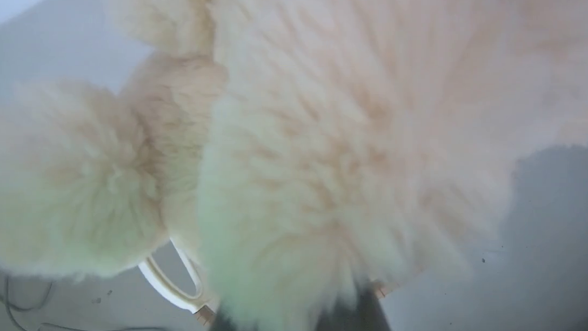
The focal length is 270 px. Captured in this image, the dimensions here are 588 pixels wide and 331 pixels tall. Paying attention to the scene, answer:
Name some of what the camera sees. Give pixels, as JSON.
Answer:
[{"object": "pale basket handle", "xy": [171, 286]}]

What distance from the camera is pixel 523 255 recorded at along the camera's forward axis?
0.311 meters

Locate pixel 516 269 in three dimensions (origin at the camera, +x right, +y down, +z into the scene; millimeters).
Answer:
(278, 131, 313)

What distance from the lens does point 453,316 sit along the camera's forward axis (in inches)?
13.03

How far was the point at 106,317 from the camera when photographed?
43.5 cm

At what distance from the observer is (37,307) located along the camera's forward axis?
469 mm

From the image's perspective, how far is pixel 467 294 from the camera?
328 mm

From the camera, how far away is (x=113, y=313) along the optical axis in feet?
1.420

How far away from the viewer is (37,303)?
47.1 cm

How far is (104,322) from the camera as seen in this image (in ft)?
1.432
